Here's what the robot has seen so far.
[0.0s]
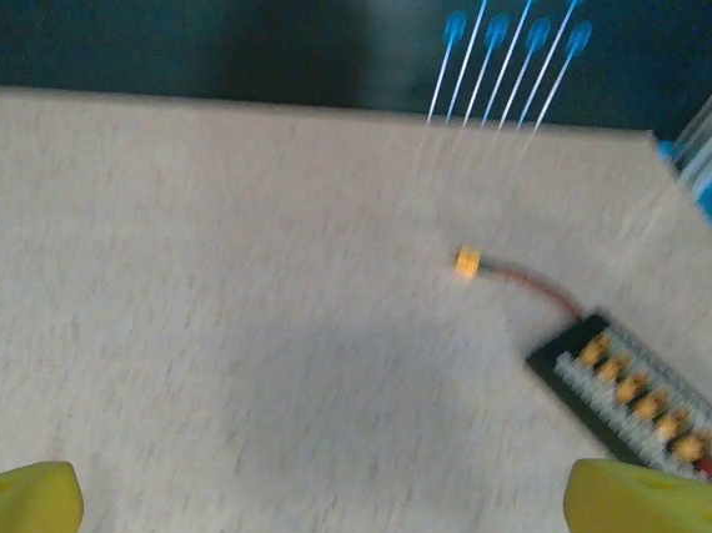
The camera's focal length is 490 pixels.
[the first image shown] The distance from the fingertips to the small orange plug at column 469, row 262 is 29.6 centimeters.
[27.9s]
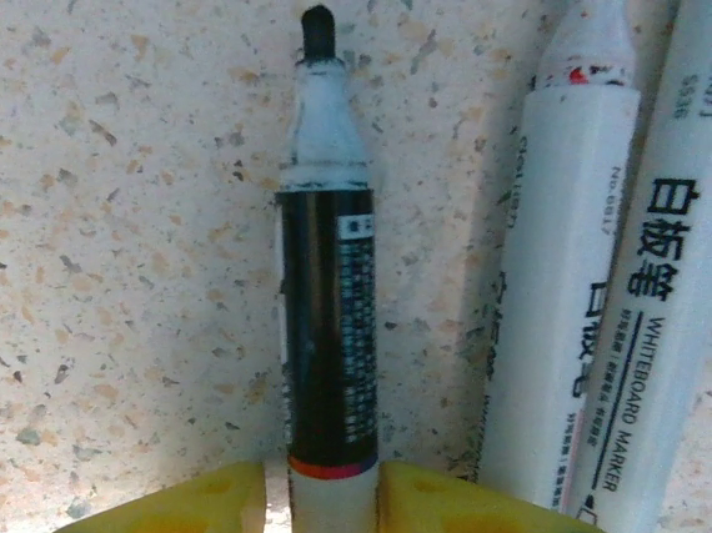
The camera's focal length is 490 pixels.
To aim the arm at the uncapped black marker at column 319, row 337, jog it 0.1 centimeters left and 3.7 centimeters up.
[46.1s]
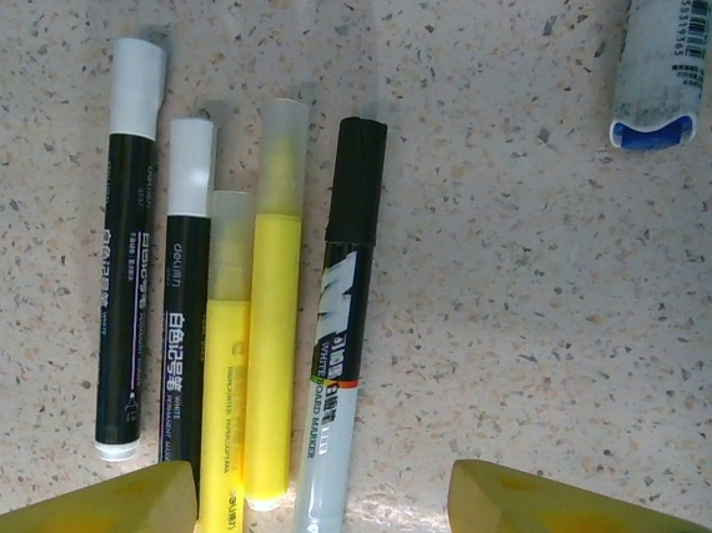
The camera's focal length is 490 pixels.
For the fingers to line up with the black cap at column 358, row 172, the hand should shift 1.2 centimeters right.
